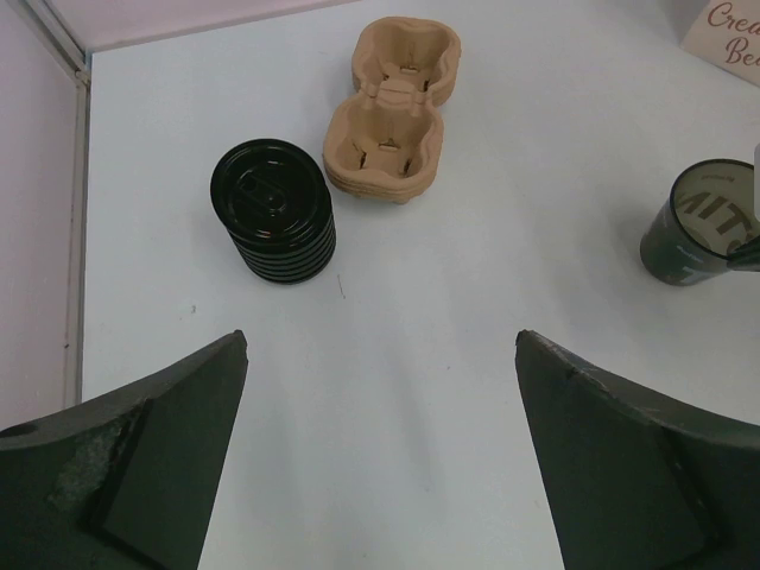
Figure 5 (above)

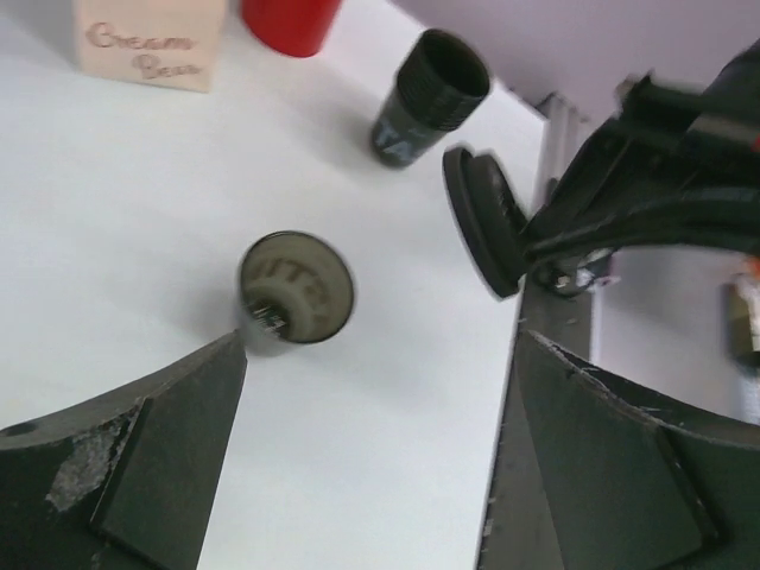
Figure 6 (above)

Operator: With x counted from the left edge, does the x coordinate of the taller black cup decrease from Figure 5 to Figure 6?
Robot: No.
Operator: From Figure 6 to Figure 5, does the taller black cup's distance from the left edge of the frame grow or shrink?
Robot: Shrink.
